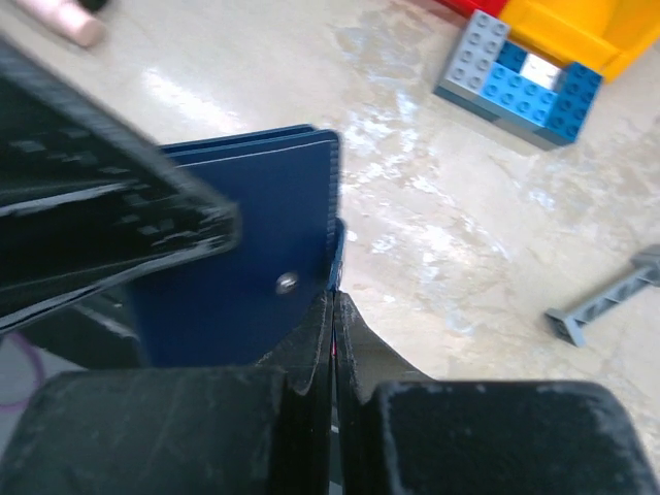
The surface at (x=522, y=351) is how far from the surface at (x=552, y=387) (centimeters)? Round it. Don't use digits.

Forty-two centimetres

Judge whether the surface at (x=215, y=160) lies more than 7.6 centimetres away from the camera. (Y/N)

Y

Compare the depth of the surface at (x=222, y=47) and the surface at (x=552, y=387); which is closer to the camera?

The surface at (x=552, y=387)

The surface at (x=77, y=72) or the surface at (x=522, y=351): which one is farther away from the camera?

The surface at (x=522, y=351)

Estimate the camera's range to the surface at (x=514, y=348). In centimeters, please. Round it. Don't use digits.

Forty centimetres

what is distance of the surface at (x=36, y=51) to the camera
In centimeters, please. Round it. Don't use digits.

Thirty-five centimetres

